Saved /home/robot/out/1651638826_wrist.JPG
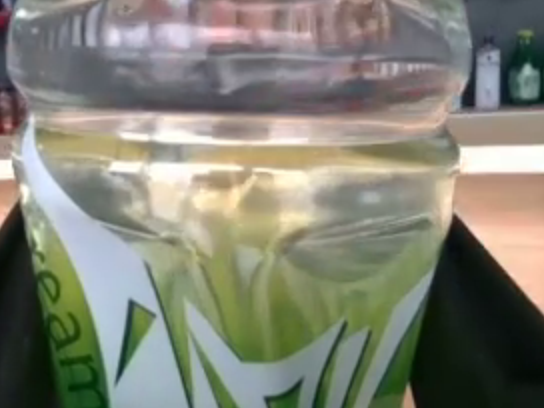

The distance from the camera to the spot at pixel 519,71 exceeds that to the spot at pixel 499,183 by 131.4 cm.
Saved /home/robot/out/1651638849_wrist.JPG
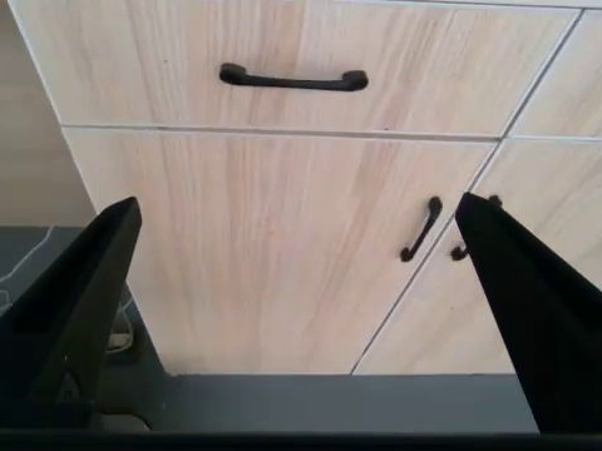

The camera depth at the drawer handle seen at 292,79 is 34.0 cm.
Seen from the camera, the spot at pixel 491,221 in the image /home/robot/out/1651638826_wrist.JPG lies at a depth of 57.8 cm.
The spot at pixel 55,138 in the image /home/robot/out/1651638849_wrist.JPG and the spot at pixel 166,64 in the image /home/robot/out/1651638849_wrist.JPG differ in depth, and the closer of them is the spot at pixel 166,64 in the image /home/robot/out/1651638849_wrist.JPG.
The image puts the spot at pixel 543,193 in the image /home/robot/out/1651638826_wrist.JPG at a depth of 56.0 cm.
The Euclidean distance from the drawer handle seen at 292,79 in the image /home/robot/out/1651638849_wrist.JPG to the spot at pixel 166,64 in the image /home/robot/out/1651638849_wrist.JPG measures 10.2 cm.
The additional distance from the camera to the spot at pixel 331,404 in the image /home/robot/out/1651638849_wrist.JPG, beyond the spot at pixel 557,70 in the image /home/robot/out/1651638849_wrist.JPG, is 72.5 cm.
